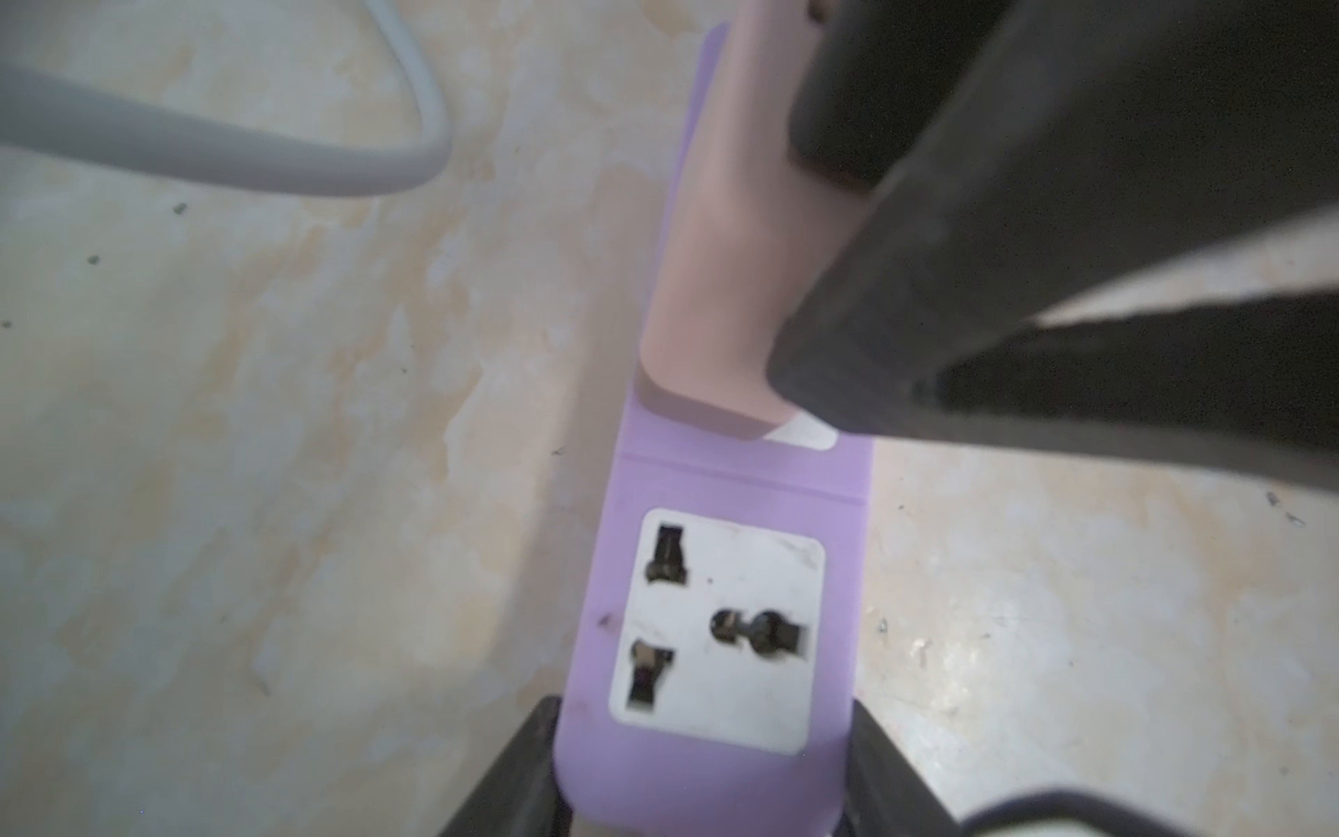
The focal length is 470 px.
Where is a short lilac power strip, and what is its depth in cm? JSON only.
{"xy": [746, 777], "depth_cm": 6.7}
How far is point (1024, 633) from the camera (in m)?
0.11
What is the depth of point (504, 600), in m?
0.10
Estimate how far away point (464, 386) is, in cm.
11.0
